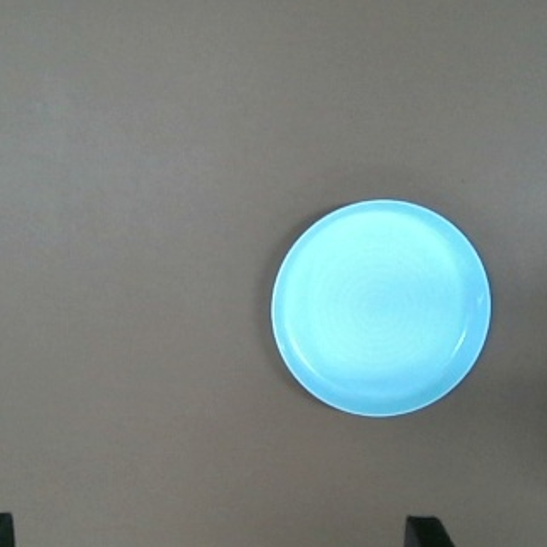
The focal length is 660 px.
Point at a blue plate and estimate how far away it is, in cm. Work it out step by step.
Position in the image: (379, 295)
Opposite edges: (304, 385), (459, 230)
Size in the image = sqrt((459 - 304)**2 + (385 - 230)**2) = 219 px
True size ~ 18.6 cm
Depth = focal length * true size / size in the image = 660 * 18.6 / 219 = 56.1 cm
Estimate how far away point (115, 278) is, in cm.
57.8
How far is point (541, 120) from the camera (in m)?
0.556
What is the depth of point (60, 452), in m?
0.599
